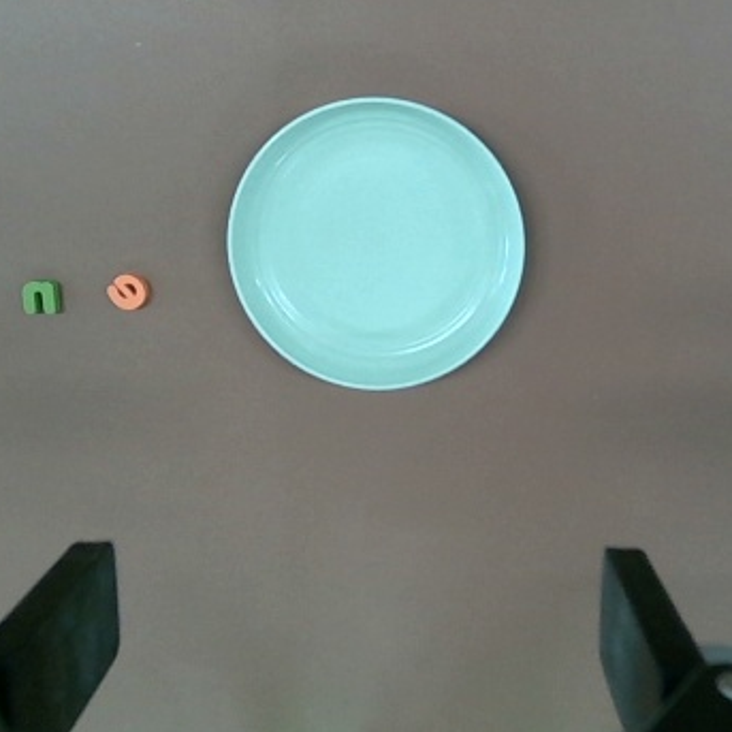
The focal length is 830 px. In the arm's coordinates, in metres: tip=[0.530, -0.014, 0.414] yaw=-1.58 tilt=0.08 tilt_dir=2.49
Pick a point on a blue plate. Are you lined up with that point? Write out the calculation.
Blue plate: pixel (376, 231)
Where the gripper would land: (430, 242)
Gap right in the picture ~ -0.037 m
Gap up in the picture ~ 0.008 m
Picture right, in the arm's axes = (cos(yaw), sin(yaw)) = (cos(-1.58), sin(-1.58)) = (-0.009, -1.000)
Picture up, in the arm's axes = (-sin(yaw), cos(yaw)) = (1.000, -0.009)
Move = gap right * picture right + gap up * picture up = -0.037 * (-0.009, -1.000) + 0.008 * (1.000, -0.009) = (0.008, 0.037) m
New position = tip + move = (0.530, -0.014) + (0.008, 0.037) = (0.538, 0.023) m
Distance to move = sqrt(0.008**2 + 0.037**2) = 0.038 m
Lined up (within 0.02 m)? 0.038 >= 0.02, so no
